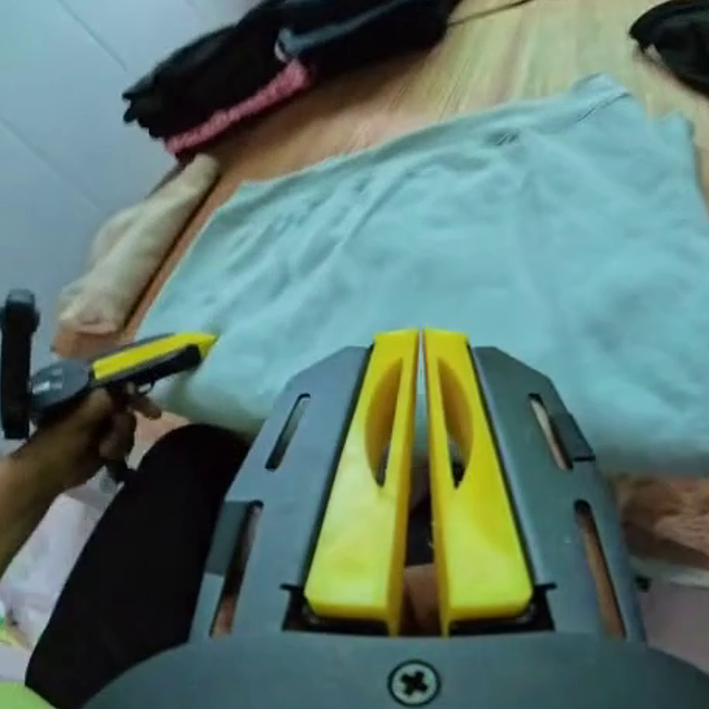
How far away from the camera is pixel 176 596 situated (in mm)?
279

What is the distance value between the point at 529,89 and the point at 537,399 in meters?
0.399

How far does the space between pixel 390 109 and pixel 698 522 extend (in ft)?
1.737

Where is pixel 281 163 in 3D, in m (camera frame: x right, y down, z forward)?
(-0.111, -0.274, 0.594)

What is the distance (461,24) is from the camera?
552 millimetres

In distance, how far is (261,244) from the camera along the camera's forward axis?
0.441 metres

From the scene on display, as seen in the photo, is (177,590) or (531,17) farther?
(531,17)

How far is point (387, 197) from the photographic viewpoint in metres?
0.339

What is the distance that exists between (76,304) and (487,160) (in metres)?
0.708

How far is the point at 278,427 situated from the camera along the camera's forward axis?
91mm

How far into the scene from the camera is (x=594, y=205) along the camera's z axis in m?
0.213

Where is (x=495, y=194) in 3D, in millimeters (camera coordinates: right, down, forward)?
(94, -110, 273)

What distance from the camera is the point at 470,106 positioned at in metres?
0.395

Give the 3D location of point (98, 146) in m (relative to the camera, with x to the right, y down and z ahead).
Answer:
(-0.932, -0.721, 1.313)

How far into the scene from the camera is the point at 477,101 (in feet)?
1.289

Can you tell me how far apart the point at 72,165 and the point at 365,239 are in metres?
1.472

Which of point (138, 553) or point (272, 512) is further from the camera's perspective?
point (138, 553)

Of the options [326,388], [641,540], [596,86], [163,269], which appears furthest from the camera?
[163,269]

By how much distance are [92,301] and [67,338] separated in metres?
0.233

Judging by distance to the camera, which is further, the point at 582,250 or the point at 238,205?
the point at 238,205

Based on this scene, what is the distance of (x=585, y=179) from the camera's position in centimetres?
22.7

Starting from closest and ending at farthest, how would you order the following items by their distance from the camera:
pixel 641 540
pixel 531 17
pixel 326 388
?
1. pixel 326 388
2. pixel 641 540
3. pixel 531 17

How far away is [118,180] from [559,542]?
1.730 m
